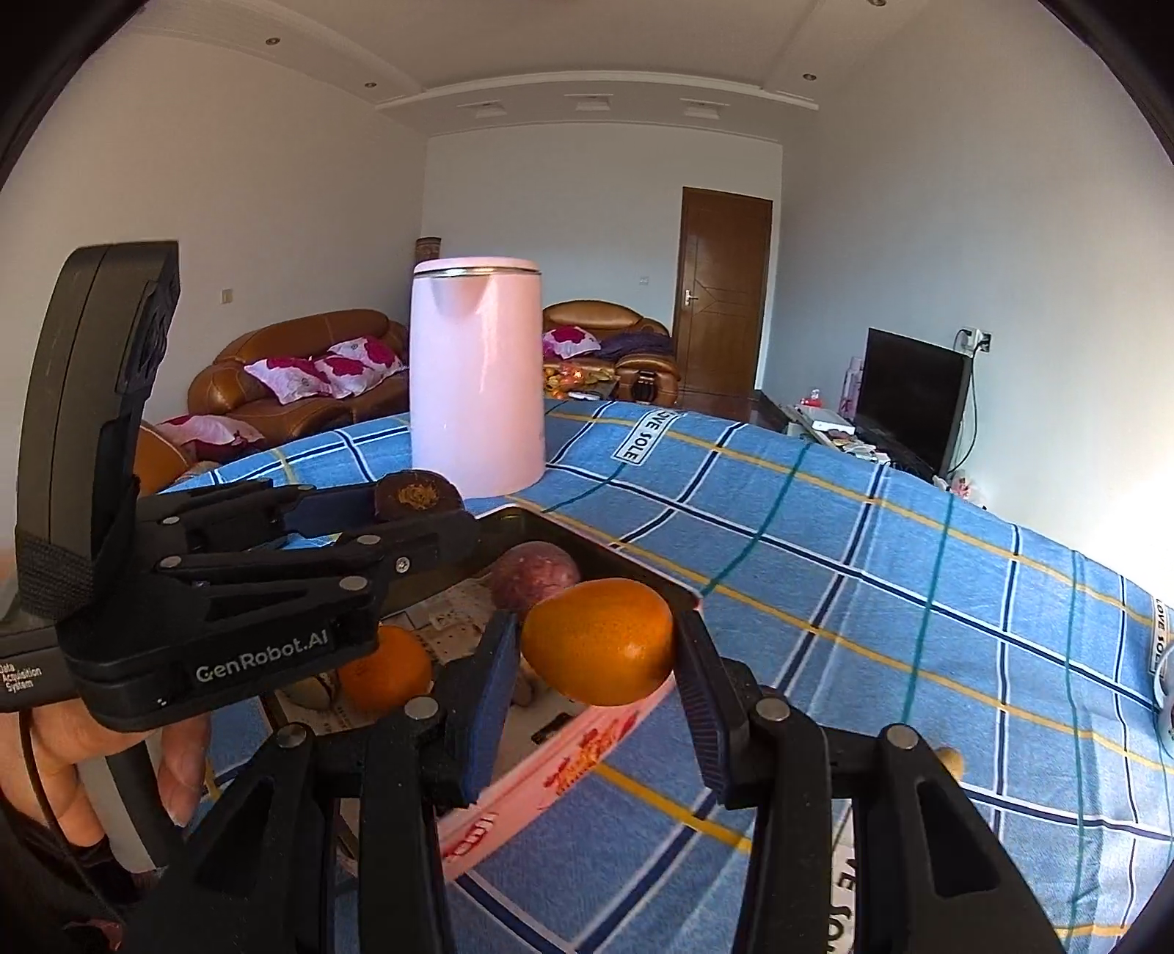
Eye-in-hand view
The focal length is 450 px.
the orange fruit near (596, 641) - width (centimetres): 3.8
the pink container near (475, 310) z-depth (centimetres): 33.8
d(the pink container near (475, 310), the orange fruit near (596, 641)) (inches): 12.6
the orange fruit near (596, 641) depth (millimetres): 103
